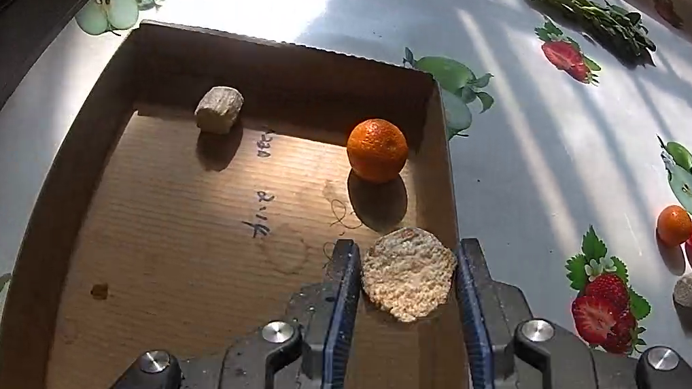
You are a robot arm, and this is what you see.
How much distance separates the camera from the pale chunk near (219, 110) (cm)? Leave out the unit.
21.7

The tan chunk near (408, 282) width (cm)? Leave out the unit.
2.6

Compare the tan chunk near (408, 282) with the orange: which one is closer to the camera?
tan chunk

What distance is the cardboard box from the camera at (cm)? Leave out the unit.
16.8

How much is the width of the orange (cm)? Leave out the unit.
3.4

